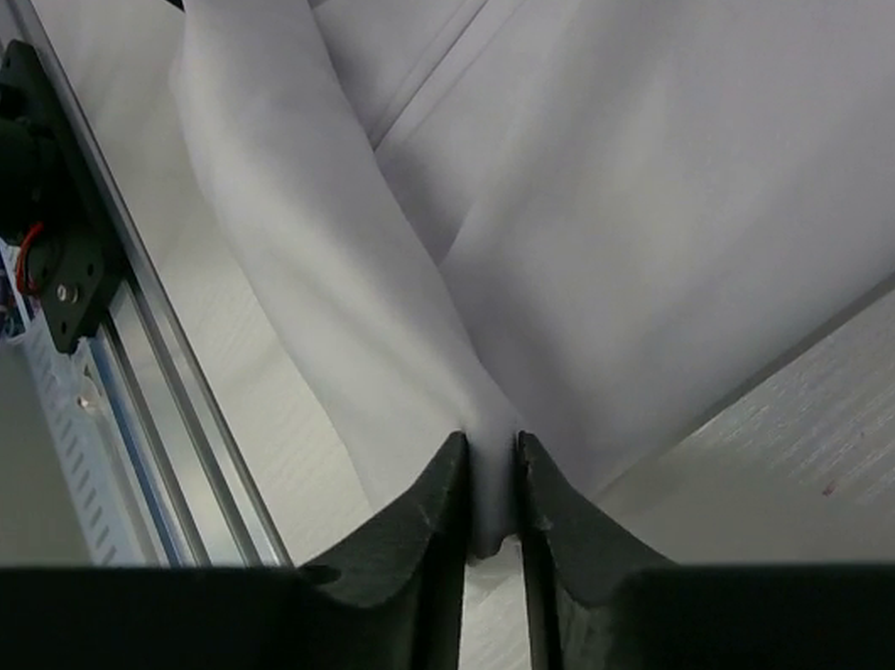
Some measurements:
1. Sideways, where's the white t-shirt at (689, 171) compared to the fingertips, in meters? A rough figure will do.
right by 0.05 meters
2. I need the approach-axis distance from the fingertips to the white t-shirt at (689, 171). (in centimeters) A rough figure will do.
5 centimeters
